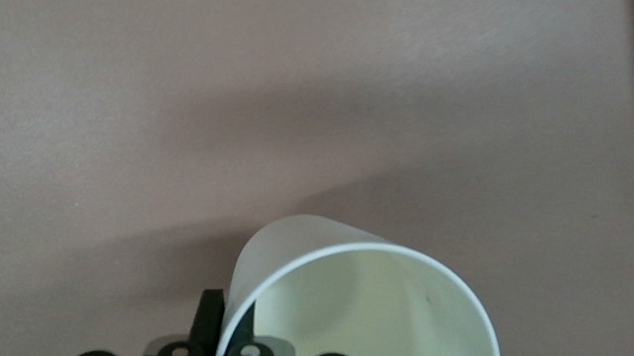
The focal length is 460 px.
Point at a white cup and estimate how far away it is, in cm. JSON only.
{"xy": [330, 286], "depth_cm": 20.1}
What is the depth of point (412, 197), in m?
0.254
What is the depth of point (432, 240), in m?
0.258
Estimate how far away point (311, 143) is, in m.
0.245
